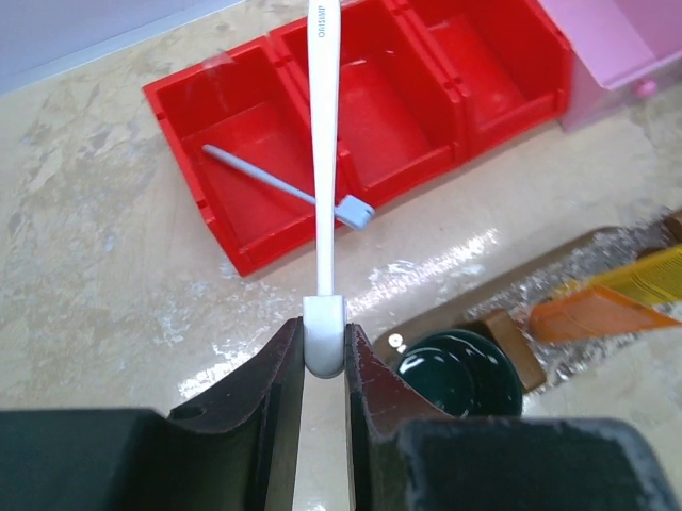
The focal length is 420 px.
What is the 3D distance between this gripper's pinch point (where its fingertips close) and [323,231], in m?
0.035

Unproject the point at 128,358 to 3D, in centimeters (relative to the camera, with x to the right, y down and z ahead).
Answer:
(-20.2, 9.1, 37.8)

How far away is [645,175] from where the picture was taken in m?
0.433

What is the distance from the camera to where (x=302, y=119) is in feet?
1.166

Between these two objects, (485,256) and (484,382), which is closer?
(484,382)

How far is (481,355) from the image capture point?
29.2 cm

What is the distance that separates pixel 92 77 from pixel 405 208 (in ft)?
1.206

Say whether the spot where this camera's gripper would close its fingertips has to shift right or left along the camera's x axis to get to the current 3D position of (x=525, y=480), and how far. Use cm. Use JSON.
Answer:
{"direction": "right", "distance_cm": 2.1}

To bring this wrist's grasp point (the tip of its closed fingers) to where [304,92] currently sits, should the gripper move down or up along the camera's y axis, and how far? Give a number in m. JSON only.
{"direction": "up", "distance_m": 0.168}

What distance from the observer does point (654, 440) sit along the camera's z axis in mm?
372

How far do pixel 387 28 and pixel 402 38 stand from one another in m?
0.025

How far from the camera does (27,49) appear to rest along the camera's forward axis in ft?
1.449

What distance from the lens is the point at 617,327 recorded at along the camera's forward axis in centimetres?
23.5

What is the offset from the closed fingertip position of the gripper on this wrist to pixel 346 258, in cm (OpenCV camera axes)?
(0.7, -2.5, 25.7)

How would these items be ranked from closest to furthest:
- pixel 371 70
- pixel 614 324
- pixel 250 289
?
pixel 614 324 → pixel 250 289 → pixel 371 70

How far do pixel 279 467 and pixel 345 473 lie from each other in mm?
317

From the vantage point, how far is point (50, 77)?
1.462 ft

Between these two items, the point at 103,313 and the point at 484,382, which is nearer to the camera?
the point at 484,382

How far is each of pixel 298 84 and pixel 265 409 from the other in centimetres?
33.5

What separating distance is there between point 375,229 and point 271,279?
11.3cm

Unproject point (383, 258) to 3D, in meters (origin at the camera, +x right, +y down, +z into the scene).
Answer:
(0.034, -0.001, 0.406)

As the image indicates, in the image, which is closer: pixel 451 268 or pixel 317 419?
pixel 317 419

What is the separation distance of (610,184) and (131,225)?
19.29 inches

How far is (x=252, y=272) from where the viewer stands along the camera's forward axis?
0.369m

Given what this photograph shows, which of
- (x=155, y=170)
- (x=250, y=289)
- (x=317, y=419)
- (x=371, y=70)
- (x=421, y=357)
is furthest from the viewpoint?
(x=371, y=70)

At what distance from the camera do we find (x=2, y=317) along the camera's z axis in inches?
15.13

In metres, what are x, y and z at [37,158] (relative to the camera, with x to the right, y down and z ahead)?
(-0.319, -0.104, 0.423)
